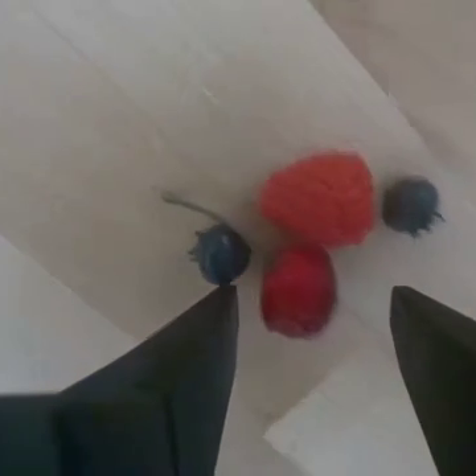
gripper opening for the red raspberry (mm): 27
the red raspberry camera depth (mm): 98
